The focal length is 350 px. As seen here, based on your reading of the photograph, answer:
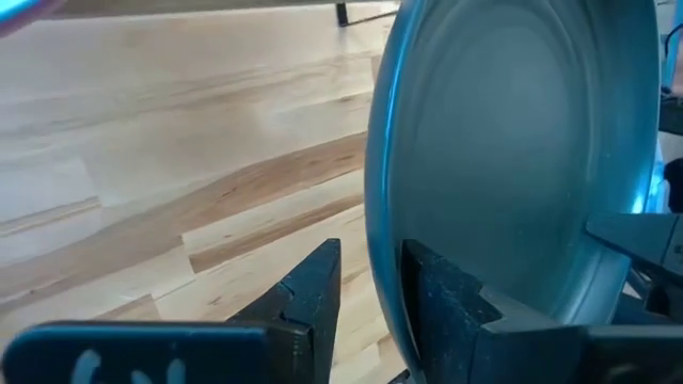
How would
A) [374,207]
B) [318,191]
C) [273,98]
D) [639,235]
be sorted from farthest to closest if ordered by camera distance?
[318,191], [273,98], [639,235], [374,207]

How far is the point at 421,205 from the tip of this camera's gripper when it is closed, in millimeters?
33

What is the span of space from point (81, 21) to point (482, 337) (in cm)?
32.1

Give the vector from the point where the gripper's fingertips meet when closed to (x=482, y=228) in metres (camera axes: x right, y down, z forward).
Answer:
(0.053, -0.004, 0.046)

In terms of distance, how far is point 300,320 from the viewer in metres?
0.059

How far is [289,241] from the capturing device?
0.390 meters

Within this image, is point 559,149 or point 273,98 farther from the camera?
point 273,98

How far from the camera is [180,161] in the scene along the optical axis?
0.305 meters

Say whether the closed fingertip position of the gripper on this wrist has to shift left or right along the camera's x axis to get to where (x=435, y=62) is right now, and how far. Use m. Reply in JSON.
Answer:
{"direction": "right", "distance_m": 0.024}

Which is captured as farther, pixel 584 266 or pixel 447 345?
pixel 584 266

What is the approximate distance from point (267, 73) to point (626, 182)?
0.295 metres

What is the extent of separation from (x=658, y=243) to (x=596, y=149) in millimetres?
58

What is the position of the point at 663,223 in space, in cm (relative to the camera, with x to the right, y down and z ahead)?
(16.4, 1.5, 17.6)

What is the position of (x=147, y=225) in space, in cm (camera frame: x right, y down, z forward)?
(-17.1, 2.7, 30.1)

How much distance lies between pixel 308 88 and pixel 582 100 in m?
0.250

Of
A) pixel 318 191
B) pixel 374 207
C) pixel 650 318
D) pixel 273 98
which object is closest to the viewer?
pixel 374 207

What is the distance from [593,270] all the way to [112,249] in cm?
35.0

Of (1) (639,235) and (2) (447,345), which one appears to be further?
(1) (639,235)

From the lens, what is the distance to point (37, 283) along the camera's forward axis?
0.264 metres

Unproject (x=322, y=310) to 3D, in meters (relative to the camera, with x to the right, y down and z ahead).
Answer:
(-0.004, 0.022, 0.065)

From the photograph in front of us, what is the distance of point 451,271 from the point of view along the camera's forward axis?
0.081 metres

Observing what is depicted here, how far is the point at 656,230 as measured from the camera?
17.6 centimetres

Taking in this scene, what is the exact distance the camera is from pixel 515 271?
0.171 m

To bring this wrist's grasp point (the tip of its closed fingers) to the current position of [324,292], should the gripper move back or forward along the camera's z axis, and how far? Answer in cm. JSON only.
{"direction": "back", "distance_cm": 4.0}

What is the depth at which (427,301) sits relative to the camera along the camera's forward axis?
0.081 metres

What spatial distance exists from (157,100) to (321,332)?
28.6 centimetres

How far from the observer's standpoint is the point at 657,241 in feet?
0.574
